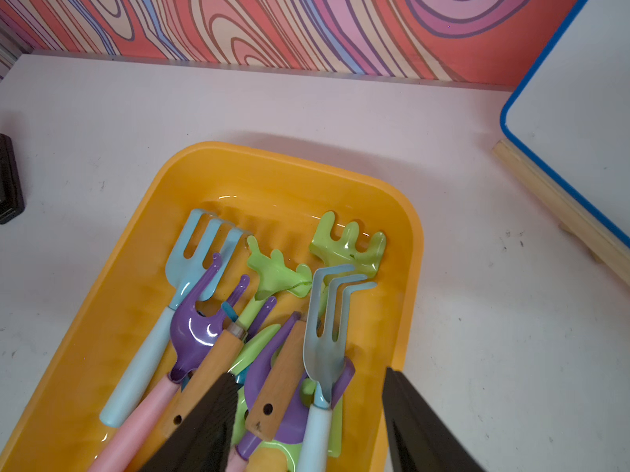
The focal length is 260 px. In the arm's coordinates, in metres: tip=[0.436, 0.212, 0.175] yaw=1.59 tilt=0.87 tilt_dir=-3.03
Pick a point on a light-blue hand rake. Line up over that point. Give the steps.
Light-blue hand rake: at (327, 326)
Spot straight below the gripper: (332, 368)
Offset right in the image ≈ -0.003 m
Offset up in the image ≈ 0.029 m
Image right, in the arm's axes = (cos(yaw), sin(yaw)) = (cos(1.59), sin(1.59)) = (-0.019, 1.000)
Image up, in the arm's axes = (-sin(yaw), cos(yaw)) = (-1.000, -0.019)
Move = offset right · image right + offset up · image up = -0.003 · (-0.019, 1.000) + 0.029 · (-1.000, -0.019) = (-0.029, -0.004) m
New position = tip + move = (0.436, 0.212) + (-0.029, -0.004) = (0.407, 0.208) m
Length of the move = √((-0.029)² + (-0.004)²) = 0.029 m
Lined up to begin with (within 0.02 m)? 0.029 ≥ 0.02, so no
